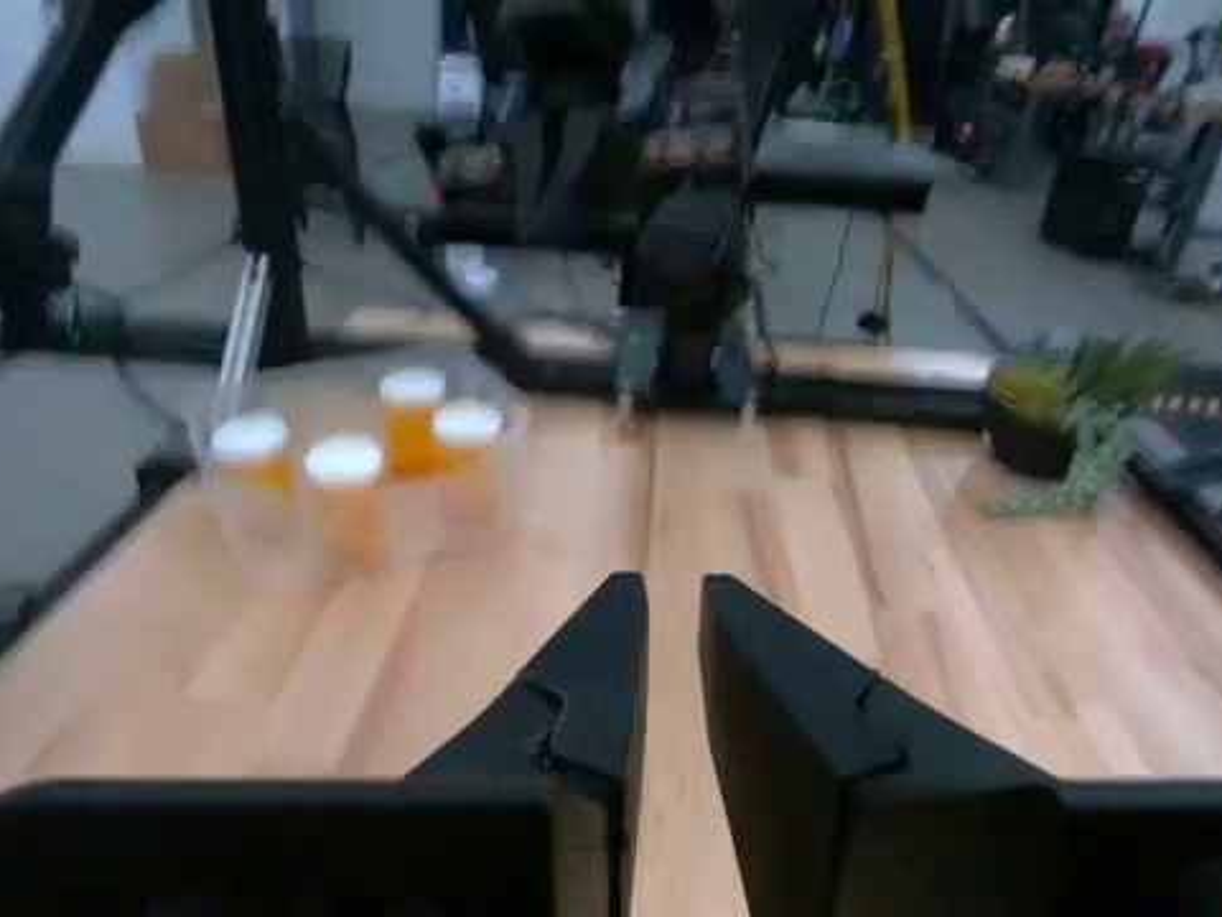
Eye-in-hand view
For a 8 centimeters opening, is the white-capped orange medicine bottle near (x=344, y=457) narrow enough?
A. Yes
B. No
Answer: A. Yes
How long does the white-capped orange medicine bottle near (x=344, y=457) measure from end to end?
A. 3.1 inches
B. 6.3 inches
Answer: A. 3.1 inches
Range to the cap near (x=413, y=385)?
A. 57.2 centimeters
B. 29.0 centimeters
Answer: A. 57.2 centimeters
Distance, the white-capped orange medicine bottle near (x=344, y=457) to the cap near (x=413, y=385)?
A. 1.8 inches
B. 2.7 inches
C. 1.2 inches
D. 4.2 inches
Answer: D. 4.2 inches
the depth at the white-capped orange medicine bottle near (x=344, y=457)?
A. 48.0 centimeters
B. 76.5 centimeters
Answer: A. 48.0 centimeters
